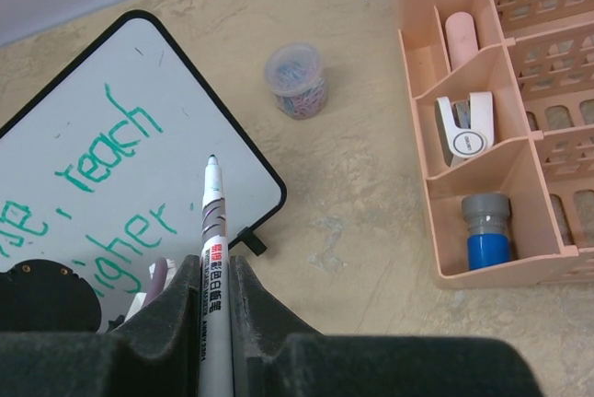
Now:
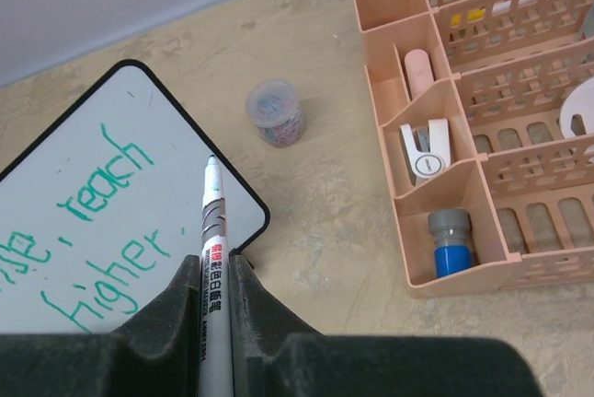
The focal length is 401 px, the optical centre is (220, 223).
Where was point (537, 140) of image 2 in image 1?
[591, 119]
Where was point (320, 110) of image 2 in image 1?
[344, 80]
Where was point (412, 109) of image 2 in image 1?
[451, 80]
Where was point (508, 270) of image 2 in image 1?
[557, 264]
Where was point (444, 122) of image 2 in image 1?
[488, 95]
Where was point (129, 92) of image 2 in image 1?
[137, 49]
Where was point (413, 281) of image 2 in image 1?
[444, 271]
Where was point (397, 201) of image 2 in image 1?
[429, 182]
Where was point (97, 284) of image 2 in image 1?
[98, 260]
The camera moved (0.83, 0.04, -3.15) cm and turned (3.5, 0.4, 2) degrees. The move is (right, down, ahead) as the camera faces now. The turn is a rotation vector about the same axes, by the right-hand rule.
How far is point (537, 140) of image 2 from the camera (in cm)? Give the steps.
Match in image 1: (591, 119)
Lens distortion: small
Corrected for the turn = (591, 119) rotated by (-3.5, -0.4, -2) degrees = (577, 133)
Shift in x = 577 - 537 = 40 px
Pixels from centre = 577 - 220 = 357 px
Depth = (focal length × move right - pixels from centre × move ahead) / shift = (401 × 0.83 - 357 × (-3.15)) / 40 = (332.83 - (-1124.55)) / 40 = 1457.38 / 40 = 36.4 cm
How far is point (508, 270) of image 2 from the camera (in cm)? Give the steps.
Match in image 1: (557, 264)
Lens distortion: small
Corrected for the turn = (557, 264) rotated by (-3.5, -0.4, -2) degrees = (556, 277)
Shift in x = 556 - 508 = 48 px
Pixels from centre = 556 - 220 = 336 px
Depth = (focal length × move right - pixels from centre × move ahead) / shift = (401 × 0.83 - 336 × (-3.15)) / 48 = (332.83 - (-1058.4)) / 48 = 1391.23 / 48 = 29.0 cm
